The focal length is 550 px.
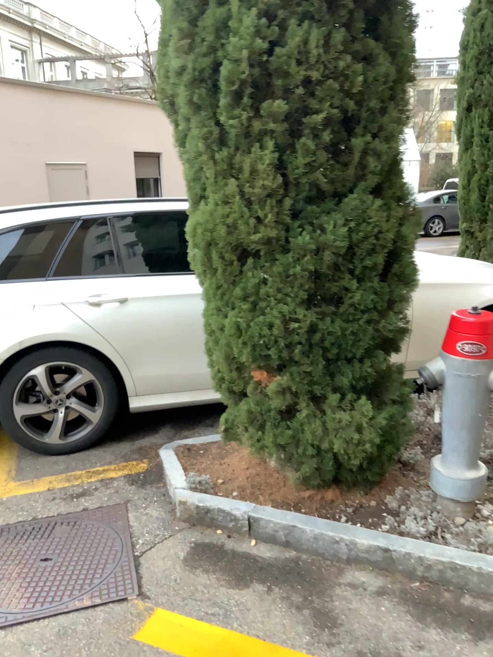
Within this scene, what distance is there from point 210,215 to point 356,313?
698 millimetres

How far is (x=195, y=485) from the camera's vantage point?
8.57 feet

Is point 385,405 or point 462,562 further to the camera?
point 385,405

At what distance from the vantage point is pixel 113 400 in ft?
10.7

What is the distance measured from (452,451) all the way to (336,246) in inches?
38.5

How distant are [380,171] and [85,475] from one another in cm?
213

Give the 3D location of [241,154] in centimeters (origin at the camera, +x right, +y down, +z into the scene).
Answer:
(-1, -61, 200)

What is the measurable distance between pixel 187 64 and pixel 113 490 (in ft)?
6.58

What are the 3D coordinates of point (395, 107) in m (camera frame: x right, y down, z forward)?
(0.55, -0.78, 2.01)

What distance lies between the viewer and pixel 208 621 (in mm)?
1858

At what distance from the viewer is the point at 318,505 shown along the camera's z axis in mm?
2432

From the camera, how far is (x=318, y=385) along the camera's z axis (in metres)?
2.29

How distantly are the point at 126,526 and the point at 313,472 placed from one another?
868mm

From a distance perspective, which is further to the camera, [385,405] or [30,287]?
[30,287]

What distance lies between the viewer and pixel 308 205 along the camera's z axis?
2.08m

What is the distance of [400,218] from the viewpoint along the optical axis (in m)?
2.23

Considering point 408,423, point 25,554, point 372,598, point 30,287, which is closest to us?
point 372,598

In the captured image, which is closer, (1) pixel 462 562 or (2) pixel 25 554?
(1) pixel 462 562

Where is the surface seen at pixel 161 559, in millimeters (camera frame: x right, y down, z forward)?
(-334, 952, 2191)

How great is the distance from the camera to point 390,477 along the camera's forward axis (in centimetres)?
273

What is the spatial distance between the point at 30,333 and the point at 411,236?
207cm

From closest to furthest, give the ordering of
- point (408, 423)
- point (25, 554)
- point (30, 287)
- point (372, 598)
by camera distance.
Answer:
point (372, 598) < point (25, 554) < point (408, 423) < point (30, 287)

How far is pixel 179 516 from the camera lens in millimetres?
2477
